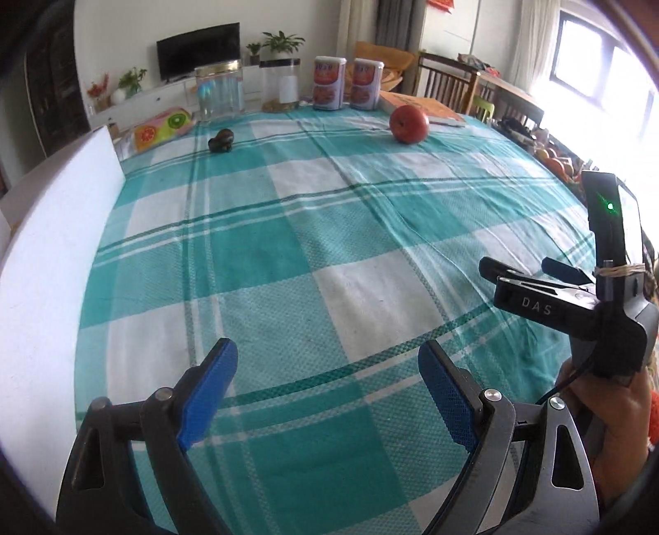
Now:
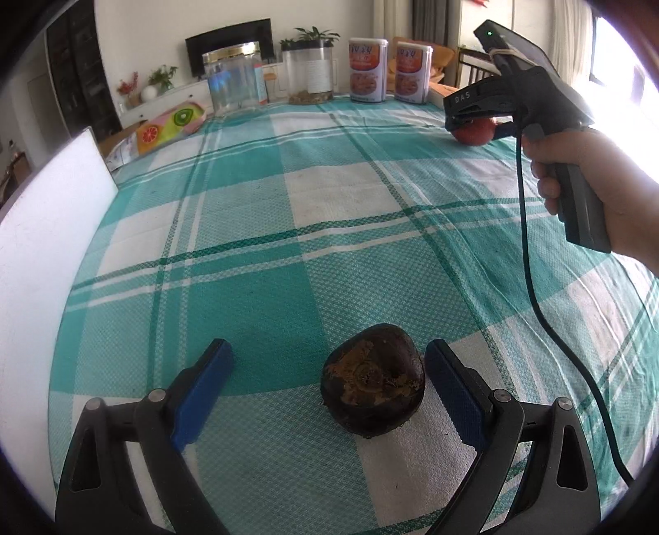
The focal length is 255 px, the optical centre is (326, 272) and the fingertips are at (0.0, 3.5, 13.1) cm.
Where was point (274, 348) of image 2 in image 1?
[273, 259]
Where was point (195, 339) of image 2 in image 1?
[219, 261]
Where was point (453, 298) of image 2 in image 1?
[380, 232]
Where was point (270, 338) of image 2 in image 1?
[270, 255]
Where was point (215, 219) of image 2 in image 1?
[221, 195]
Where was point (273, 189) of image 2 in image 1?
[260, 175]
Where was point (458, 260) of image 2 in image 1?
[384, 213]
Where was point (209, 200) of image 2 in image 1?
[214, 183]
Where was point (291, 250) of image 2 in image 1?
[277, 210]
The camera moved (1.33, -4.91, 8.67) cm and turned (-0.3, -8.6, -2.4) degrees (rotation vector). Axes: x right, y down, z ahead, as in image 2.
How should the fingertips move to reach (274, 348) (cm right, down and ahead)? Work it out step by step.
Same point in image 1: (273, 259)
Lens distortion: small
With the camera's turn undone = (273, 259) rotated by (0.3, 8.6, 2.4) degrees = (313, 257)
Disparity in y = 257 - 348 = -91 px
Pixels from centre = 257 - 272 = -15 px
Depth = (focal length * move down - pixels from centre * move ahead) / disparity = (255 * (-4.91) - (-15) * 8.67) / (-91) = (-1252.05 - (-130.05)) / (-91) = -1122 / (-91) = 12.3 cm
Right of the camera ≈ -2.6 cm
Down from the camera ≈ 3.9 cm
Offset = (right, down, depth) - fingertips = (-2.6, 3.9, 12.3) - (0.0, 3.5, 13.1) = (-2.6, 0.4, -0.8) cm
If I closed now, would that point be between the fingertips? maybe
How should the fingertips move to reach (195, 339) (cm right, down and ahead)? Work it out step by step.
Same point in image 1: (219, 261)
Lens distortion: too large to triangulate
Estimated depth ≈ 12.0 cm
Right of the camera ≈ -7.0 cm
Down from the camera ≈ 3.6 cm
Offset = (right, down, depth) - fingertips = (-7.0, 3.6, 12.0) - (0.0, 3.5, 13.1) = (-7.0, 0.1, -1.1) cm
If I closed now, would that point be between the fingertips? no
